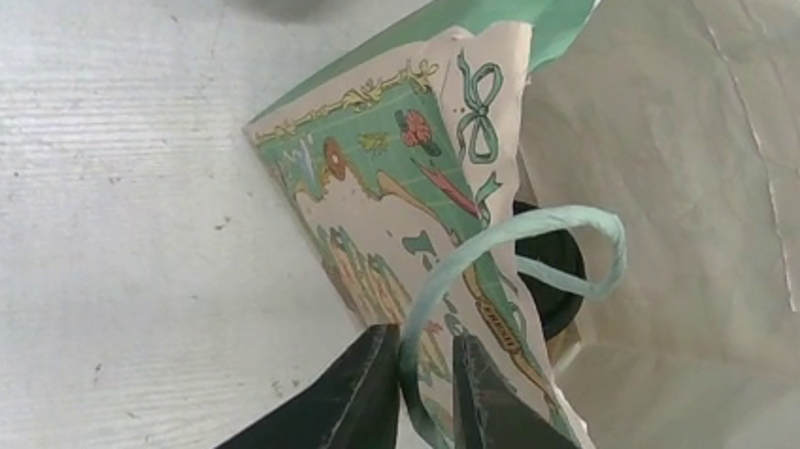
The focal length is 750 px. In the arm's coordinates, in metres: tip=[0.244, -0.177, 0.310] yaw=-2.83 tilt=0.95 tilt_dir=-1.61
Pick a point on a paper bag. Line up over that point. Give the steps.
Paper bag: pixel (751, 355)
Going straight down, the gripper lands at: (217, 283)
Error right in the image ≈ 0.206 m
Error up in the image ≈ -0.026 m
Image right, in the arm's axes = (cos(yaw), sin(yaw)) = (cos(-2.83), sin(-2.83)) = (-0.952, -0.307)
Image up, in the arm's axes = (-sin(yaw), cos(yaw)) = (0.307, -0.952)
Move = error right × image right + error up × image up = 0.206 × (-0.952, -0.307) + (-0.026) × (0.307, -0.952) = (-0.204, -0.038) m
Target = tip + move = (0.244, -0.177) + (-0.204, -0.038) = (0.040, -0.215) m
Length of the move = √((-0.204)² + (-0.038)²) = 0.208 m
Already lined up (within 0.02 m)? 0.208 ≥ 0.02, so no
